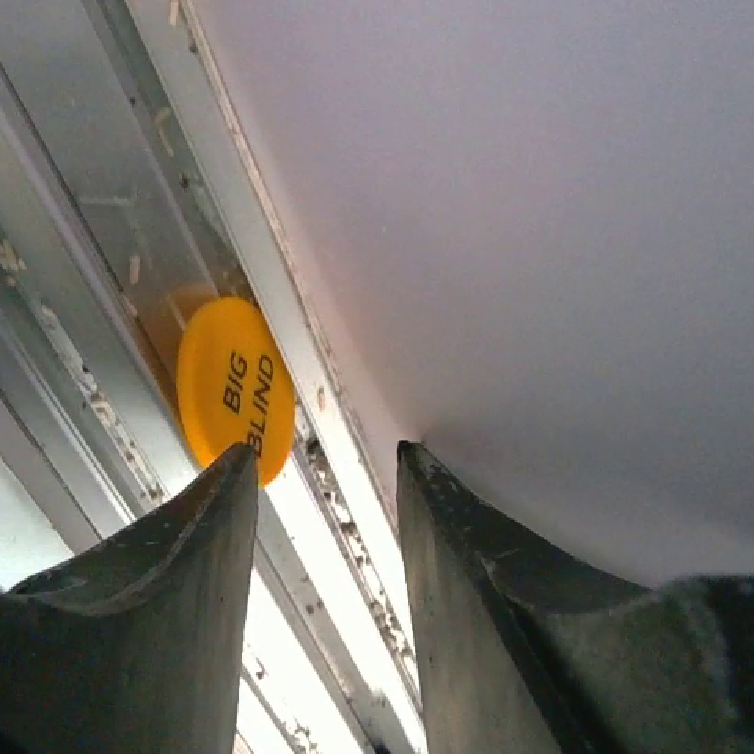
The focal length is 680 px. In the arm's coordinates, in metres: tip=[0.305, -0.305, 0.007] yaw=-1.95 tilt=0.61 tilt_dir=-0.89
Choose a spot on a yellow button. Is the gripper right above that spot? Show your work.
Yellow button: pixel (233, 384)
Going straight down, the gripper lands at: (281, 395)
Gap right in the picture: about -0.014 m
Gap up in the picture: about 0.009 m
Picture right, in the arm's axes = (cos(yaw), sin(yaw)) = (cos(-1.95), sin(-1.95)) = (-0.370, -0.929)
Picture up, in the arm's axes = (-sin(yaw), cos(yaw)) = (0.929, -0.370)
Move = gap right * picture right + gap up * picture up = -0.014 * (-0.370, -0.929) + 0.009 * (0.929, -0.370) = (0.014, 0.010) m
Goal = tip + move = (0.305, -0.305) + (0.014, 0.010) = (0.319, -0.295) m
Distance to move = sqrt(0.014^2 + 0.010^2) = 0.017 m
Lined up (within 0.02 m)? 0.017 < 0.02, so yes
